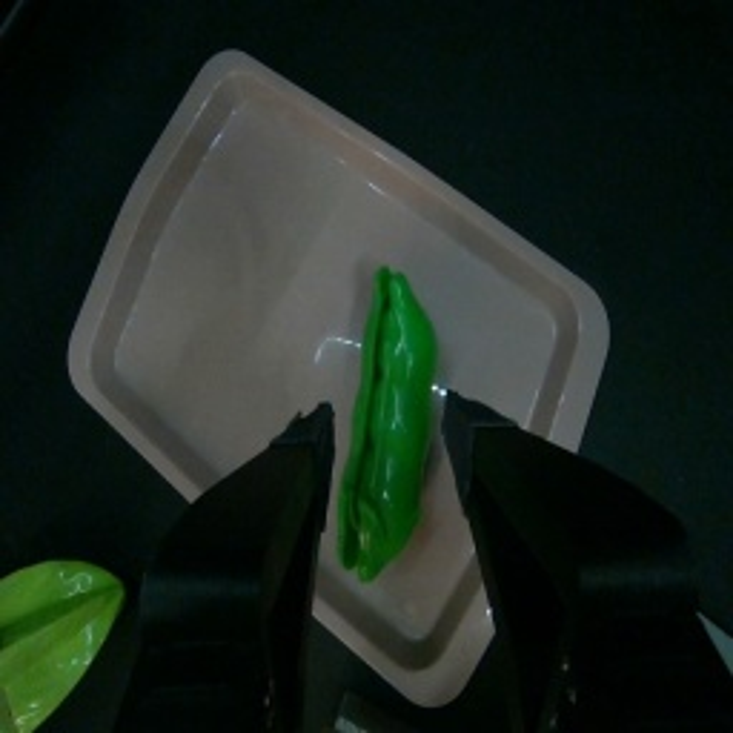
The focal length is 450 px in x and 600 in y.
Question: how far away is the brownish-pink large plate seen at x=201, y=259 from the camera in this shot
Answer: 23.8 cm

Question: Determine whether the surface at x=81, y=187 is located at a distance greater than 10 cm from the camera. Write 1 for yes and 0 for no.
Answer: 1

Question: I need to know which of the surface at x=233, y=121 and the surface at x=654, y=479 is farther from the camera.
Answer: the surface at x=233, y=121

Question: What's the distance to the surface at x=107, y=491 from the camera position?
Answer: 23.0 cm

Question: Where along the depth axis is the surface at x=685, y=256, counting from the camera?
Answer: 21.1 cm

Question: Is the surface at x=433, y=150 more distant from the camera than 19 cm? Write 1 for yes and 0 for no.
Answer: 1

